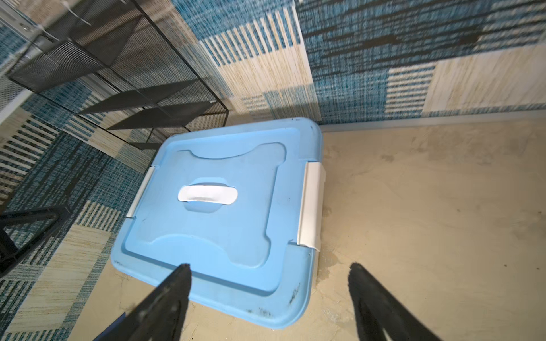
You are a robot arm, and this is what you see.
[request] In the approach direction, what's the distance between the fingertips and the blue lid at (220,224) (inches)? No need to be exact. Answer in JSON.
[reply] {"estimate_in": 5}
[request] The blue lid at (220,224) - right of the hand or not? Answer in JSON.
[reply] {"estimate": false}
